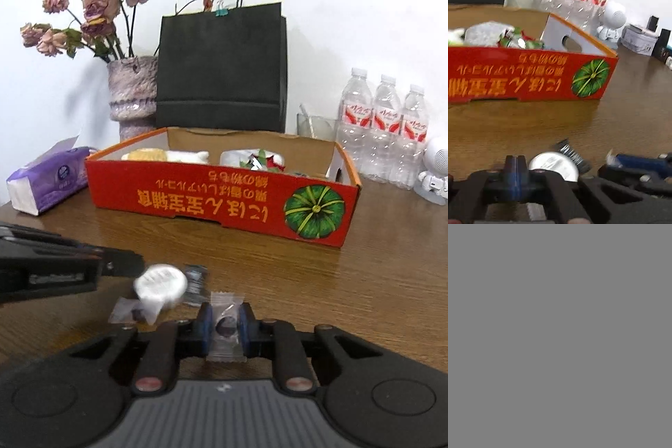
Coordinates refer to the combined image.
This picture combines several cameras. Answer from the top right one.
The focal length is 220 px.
Query: Taking the spot at pixel <667, 103> as the closer one, how much farther is the spot at pixel <580, 2> in cm?
Result: Something like 11.4 cm.
Query: Depth comparison between the red cardboard box seen at <482, 76> and the spot at pixel <450, 153>: which is farther?
Result: The red cardboard box seen at <482, 76> is deeper.
Query: Distance of the spot at pixel <583, 44> from the lens in cm?
Result: Approximately 35.6 cm.
Query: Estimate the distance from the camera to the spot at pixel <575, 65>. Give it in cm.
Result: Roughly 26.1 cm.
Query: How far away does the spot at pixel <514, 168> sit from the point where this was shot in cm?
Result: Around 11.2 cm.
Query: Quick one: depth of the spot at pixel <457, 128> in cm?
Result: Looks like 19.5 cm.
